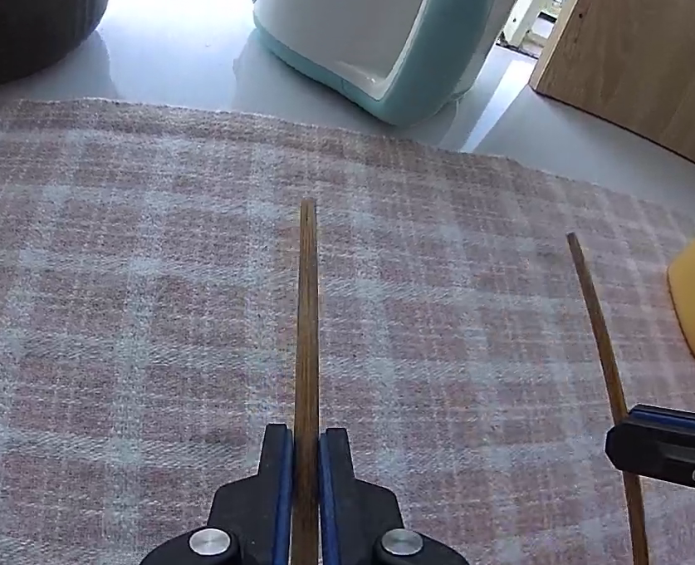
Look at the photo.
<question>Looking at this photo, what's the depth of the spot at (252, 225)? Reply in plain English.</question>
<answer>About 22.5 cm from the camera.</answer>
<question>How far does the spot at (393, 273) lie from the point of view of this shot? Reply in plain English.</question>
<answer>It's 23.3 cm away.</answer>
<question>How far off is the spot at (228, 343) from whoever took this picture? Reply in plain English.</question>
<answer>Looks like 18.9 cm.</answer>
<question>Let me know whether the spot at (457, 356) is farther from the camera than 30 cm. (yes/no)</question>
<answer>no</answer>
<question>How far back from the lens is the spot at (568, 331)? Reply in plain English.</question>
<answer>The spot at (568, 331) sits about 25.1 cm away.</answer>
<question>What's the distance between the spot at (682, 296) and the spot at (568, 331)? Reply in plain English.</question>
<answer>That's roughly 12.0 cm.</answer>
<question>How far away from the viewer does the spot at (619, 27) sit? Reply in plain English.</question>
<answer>It's about 36.3 cm away.</answer>
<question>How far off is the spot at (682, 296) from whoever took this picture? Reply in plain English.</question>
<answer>Around 29.4 cm.</answer>
